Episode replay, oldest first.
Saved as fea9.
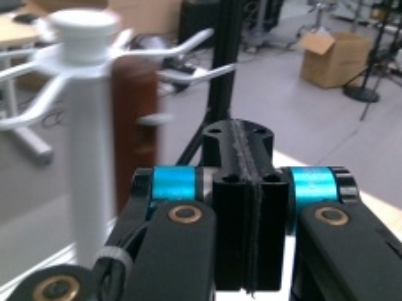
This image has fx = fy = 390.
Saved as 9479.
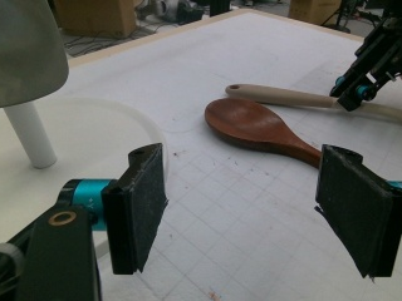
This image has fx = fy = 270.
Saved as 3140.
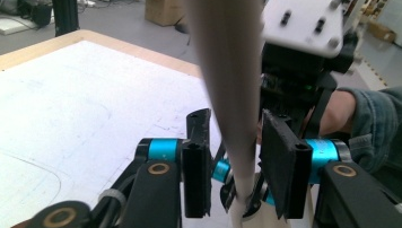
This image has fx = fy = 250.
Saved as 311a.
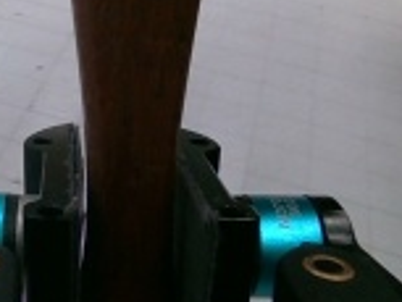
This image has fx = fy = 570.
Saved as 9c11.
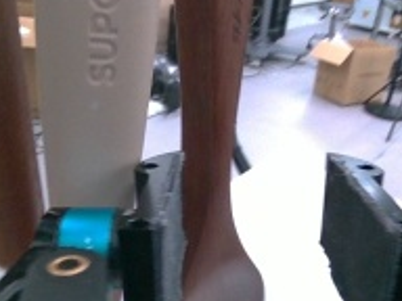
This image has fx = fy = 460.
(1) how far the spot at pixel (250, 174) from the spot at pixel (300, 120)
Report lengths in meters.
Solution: My estimate is 2.02 metres.
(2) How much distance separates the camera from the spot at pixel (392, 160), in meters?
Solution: About 2.37 metres from the camera.
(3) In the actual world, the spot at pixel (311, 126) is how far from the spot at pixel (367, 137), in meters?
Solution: Close to 0.33 metres.
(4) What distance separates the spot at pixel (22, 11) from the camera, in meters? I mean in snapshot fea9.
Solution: It's about 1.70 metres away.
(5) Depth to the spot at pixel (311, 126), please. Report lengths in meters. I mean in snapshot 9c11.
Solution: Roughly 2.67 metres from the viewpoint.
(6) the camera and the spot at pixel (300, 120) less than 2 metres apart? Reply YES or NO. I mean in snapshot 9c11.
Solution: NO
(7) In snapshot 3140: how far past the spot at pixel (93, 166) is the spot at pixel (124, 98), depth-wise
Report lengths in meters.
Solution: 0.12 metres farther.
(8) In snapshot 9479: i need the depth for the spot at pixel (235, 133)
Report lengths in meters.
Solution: Its depth is about 0.27 metres.
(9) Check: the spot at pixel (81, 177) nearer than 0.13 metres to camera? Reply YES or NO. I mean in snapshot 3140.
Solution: NO
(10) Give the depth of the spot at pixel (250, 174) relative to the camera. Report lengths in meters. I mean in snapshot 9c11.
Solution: 0.81 metres or so.
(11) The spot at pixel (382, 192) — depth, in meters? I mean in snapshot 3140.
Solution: About 0.06 metres from the camera.
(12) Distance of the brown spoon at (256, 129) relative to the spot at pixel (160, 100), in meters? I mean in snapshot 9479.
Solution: About 0.13 metres, straight-line.
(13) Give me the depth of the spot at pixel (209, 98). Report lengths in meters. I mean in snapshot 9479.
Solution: I'd say 0.35 metres.
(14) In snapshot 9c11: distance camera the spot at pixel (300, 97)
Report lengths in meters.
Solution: Its depth is about 3.12 metres.
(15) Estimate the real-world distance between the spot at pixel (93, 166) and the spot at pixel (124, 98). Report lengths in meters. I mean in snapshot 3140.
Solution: My estimate is 0.15 metres.
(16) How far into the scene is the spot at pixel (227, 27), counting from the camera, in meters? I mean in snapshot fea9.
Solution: 1.49 metres or so.
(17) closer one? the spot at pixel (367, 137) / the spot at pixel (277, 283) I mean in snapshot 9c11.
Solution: It looks like the spot at pixel (277, 283) is nearer.
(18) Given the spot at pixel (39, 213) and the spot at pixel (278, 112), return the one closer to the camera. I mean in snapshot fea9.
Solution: The spot at pixel (39, 213) is the nearer one.
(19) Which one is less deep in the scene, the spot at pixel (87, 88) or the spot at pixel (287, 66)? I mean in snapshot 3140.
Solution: Going with the spot at pixel (287, 66).
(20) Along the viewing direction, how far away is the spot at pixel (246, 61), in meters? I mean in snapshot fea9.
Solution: Somewhere near 3.40 metres.
